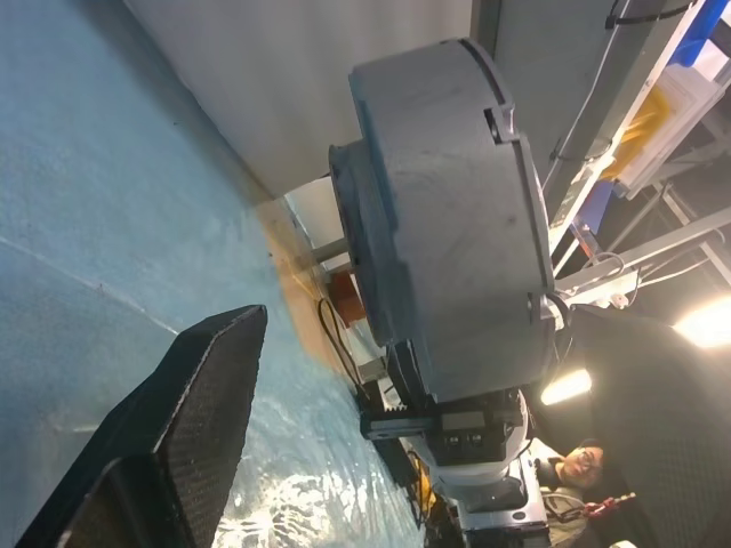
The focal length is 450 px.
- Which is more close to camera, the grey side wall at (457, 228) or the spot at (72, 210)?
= grey side wall at (457, 228)
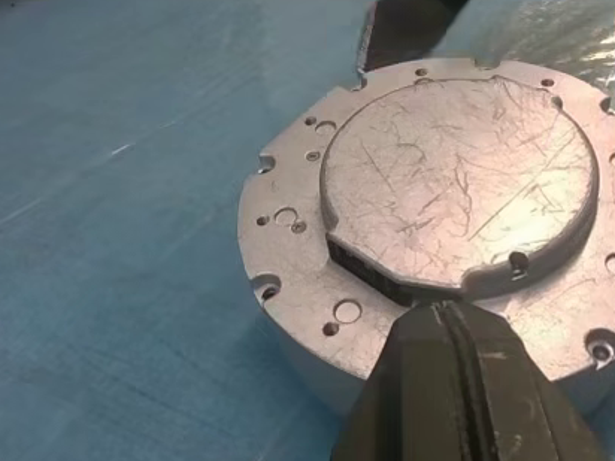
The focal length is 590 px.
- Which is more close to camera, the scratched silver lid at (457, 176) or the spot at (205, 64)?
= scratched silver lid at (457, 176)
